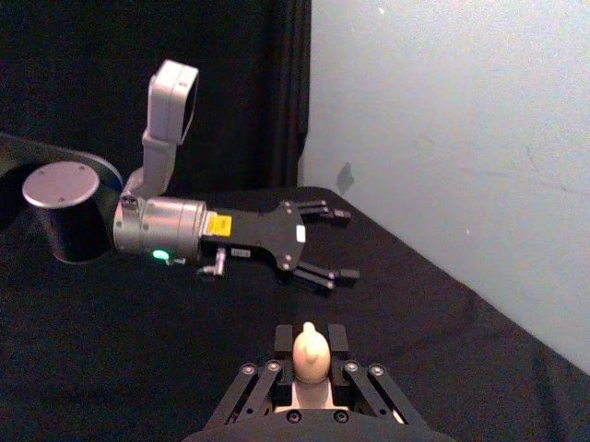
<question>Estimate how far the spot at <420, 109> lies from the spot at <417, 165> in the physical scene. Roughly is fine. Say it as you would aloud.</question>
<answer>nine centimetres</answer>
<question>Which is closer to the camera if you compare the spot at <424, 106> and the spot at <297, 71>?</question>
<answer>the spot at <424, 106></answer>
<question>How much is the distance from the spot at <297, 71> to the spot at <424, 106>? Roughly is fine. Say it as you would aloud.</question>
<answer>forty-one centimetres</answer>
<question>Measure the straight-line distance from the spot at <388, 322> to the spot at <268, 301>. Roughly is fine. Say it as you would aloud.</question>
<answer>fifteen centimetres</answer>
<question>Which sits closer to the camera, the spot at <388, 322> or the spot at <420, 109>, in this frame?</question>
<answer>the spot at <388, 322></answer>
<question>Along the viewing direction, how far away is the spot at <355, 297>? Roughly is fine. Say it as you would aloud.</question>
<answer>forty-eight centimetres</answer>
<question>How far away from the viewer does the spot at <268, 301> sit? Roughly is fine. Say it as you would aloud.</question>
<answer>forty-six centimetres</answer>
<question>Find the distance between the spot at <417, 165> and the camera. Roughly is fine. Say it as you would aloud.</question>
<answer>fifty-nine centimetres</answer>
